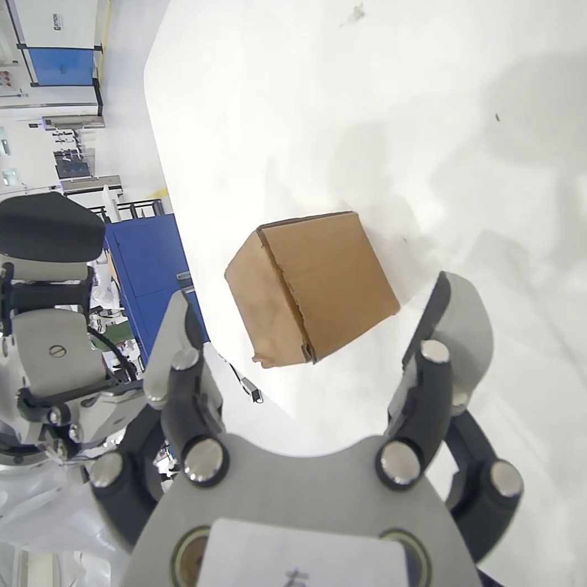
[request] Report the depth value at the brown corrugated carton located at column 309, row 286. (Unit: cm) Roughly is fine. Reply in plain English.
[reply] The range from the camera to the brown corrugated carton located at column 309, row 286 is 16 centimeters.
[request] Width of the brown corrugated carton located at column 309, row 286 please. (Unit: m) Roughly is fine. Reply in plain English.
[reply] The brown corrugated carton located at column 309, row 286 measures 0.11 meters across.
